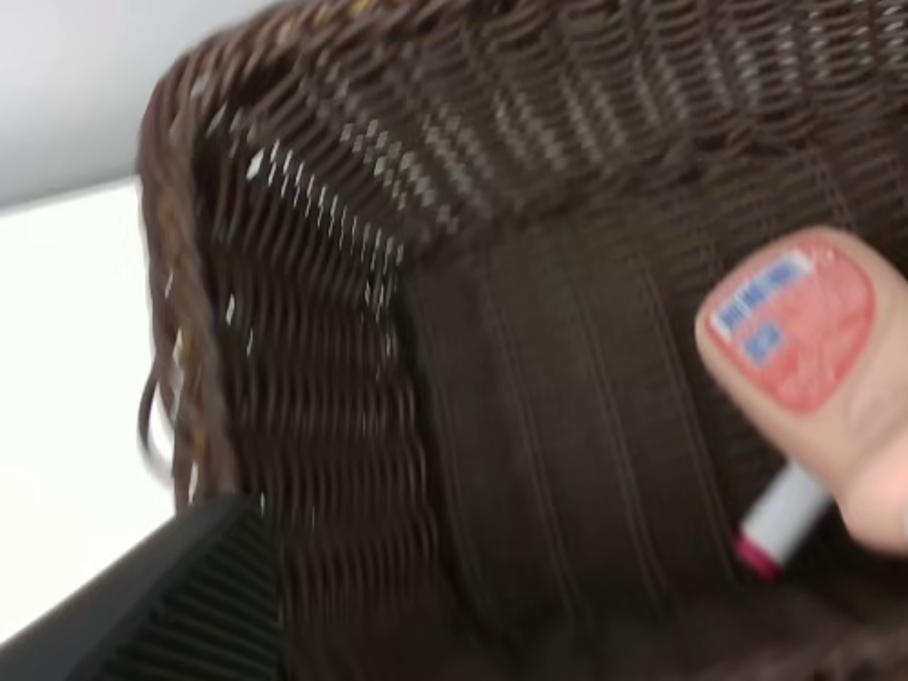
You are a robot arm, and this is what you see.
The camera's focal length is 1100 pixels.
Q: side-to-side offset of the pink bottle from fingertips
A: 53 millimeters to the right
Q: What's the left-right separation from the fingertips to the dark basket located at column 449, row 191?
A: 45 millimeters to the left
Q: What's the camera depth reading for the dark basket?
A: 336 millimeters
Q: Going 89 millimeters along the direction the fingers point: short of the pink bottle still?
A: Yes
